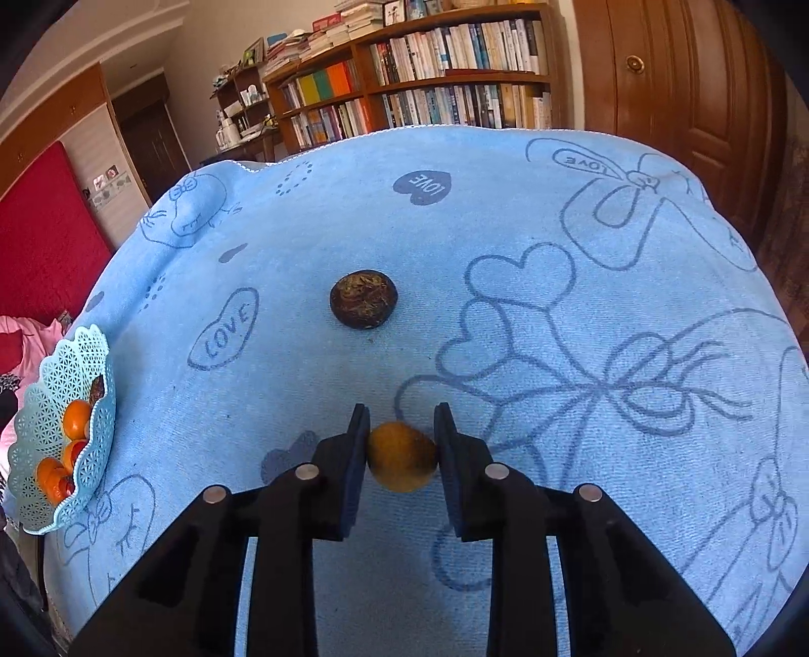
The Euclidean distance from the blue towel located at (594, 325) to the dark brown fruit located at (363, 297) measures 13.6 centimetres.
The dark brown fruit located at (363, 297) measures 4.1 centimetres across.
The z-distance from the camera to the blue towel is 15.3 centimetres.
